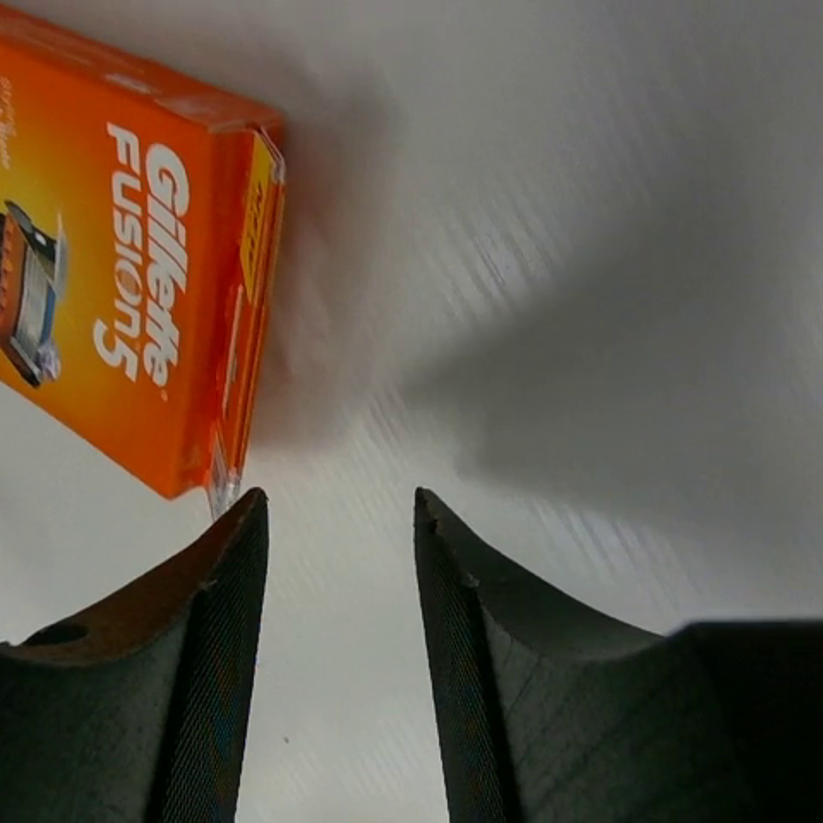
left/right distance from the fingertips to the orange pack at (54, 198)
I need it in cm. Return JSON. Positive means right. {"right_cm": -6.9}
How much further along its pointing direction must the tool tip go to reach the level of the orange pack at (54, 198)? I need it in cm. Return JSON. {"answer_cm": 6.4}
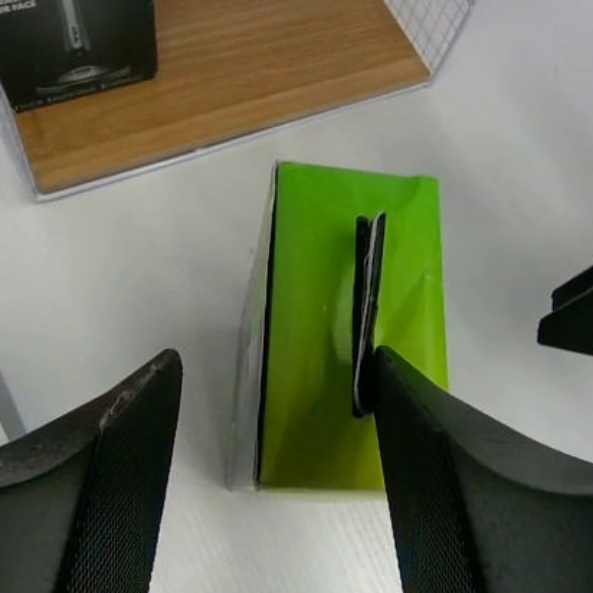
left/right distance from the fingertips to the wooden board at (277, 32)
I need it in cm. Return JSON. Use signs: + is right. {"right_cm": 0.2}
How much further along its pointing direction must the tool tip go to reach the level of the wooden board at (277, 32)? I need it in cm. Return JSON. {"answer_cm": 32.8}
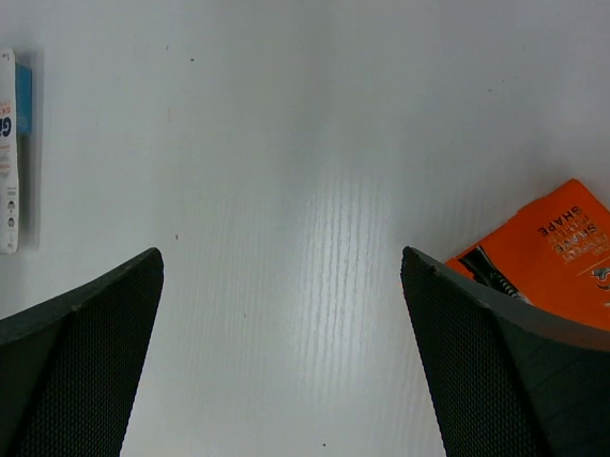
left/right distance from the fingertips to the small white pack at (0, 117)
I need it in cm. Return JSON. Count right as positive. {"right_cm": -27.6}
How much further along its pointing direction must the tool tip go to reach the level of the orange pack at (559, 256)? I need it in cm. Return JSON. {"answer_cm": 2.3}
